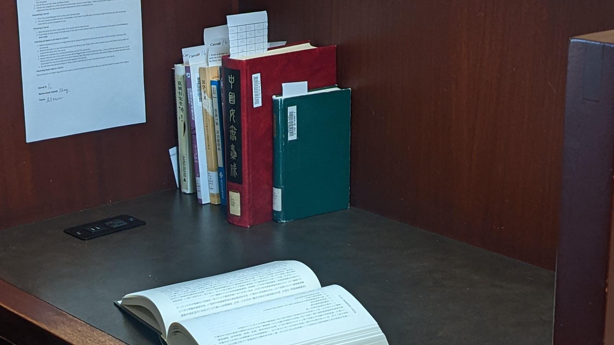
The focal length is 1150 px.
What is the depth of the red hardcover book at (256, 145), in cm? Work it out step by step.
Endpoints: (263, 54), (268, 221)
Actual size ≈ 24.8 cm
Size in the image = √((268 - 263)² + (221 - 54)²) = 167 px
Depth = focal length × actual size / size in the image = 1150 × 24.8 / 167 = 170.8 cm
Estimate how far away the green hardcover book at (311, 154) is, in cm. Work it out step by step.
Endpoints: (310, 91), (310, 216)
Actual size ≈ 18.8 cm
Size in the image = 216 - 91 = 125 px
Depth = focal length × actual size / size in the image = 1150 × 18.8 / 125 = 173.0 cm
